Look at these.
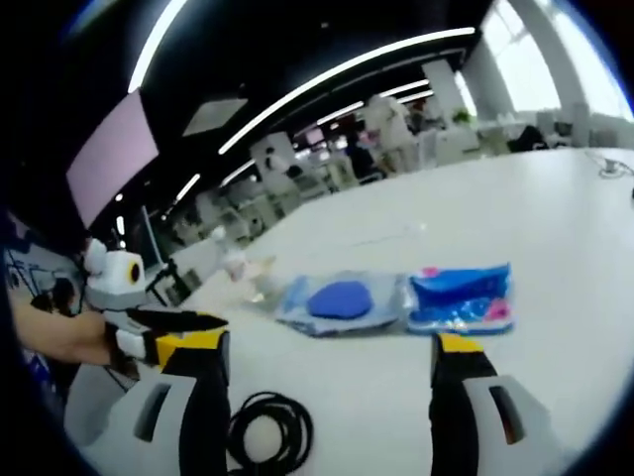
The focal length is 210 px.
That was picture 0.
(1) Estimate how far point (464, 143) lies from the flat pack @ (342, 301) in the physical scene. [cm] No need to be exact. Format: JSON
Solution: {"answer_cm": 392}
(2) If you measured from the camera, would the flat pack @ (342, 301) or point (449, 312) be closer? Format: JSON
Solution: {"answer": "point (449, 312)"}
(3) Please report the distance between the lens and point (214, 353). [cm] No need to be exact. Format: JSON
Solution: {"answer_cm": 7}
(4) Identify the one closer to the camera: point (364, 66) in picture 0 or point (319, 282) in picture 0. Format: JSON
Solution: {"answer": "point (319, 282) in picture 0"}
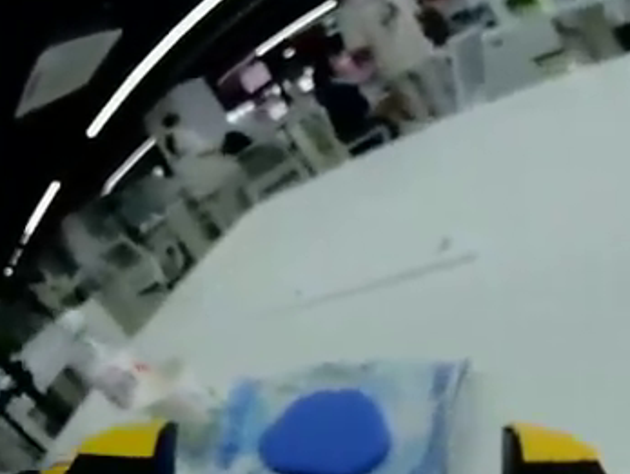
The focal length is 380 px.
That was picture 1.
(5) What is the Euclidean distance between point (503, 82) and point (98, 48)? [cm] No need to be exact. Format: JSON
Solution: {"answer_cm": 330}
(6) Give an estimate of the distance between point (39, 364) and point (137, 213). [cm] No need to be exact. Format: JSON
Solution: {"answer_cm": 341}
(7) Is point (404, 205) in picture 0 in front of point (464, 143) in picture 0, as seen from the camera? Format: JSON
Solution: {"answer": true}
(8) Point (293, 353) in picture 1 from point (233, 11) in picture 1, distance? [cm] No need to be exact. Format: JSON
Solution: {"answer_cm": 509}
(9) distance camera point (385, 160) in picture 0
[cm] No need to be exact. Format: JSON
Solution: {"answer_cm": 254}
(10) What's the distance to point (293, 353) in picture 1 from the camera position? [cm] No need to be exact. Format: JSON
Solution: {"answer_cm": 39}
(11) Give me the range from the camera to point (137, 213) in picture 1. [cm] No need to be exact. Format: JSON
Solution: {"answer_cm": 479}
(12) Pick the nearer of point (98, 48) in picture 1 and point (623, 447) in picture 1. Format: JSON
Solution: {"answer": "point (623, 447) in picture 1"}
